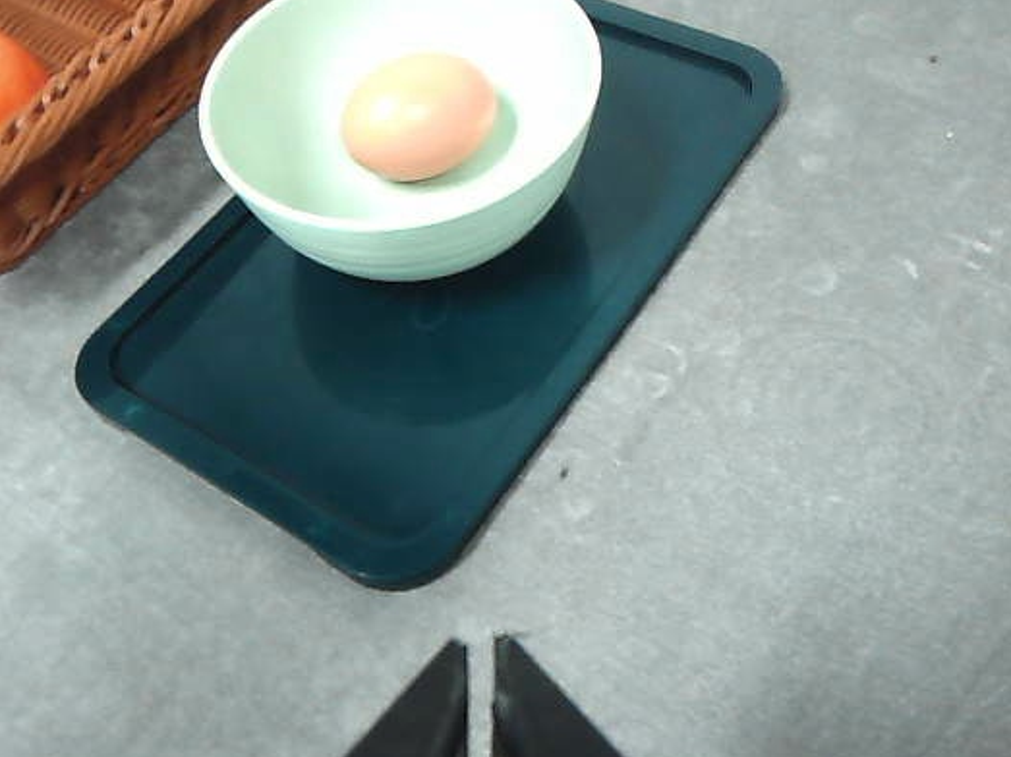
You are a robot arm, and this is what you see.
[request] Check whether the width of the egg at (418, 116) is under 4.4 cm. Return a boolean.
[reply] False
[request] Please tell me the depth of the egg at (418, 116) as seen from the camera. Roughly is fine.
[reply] 30 cm
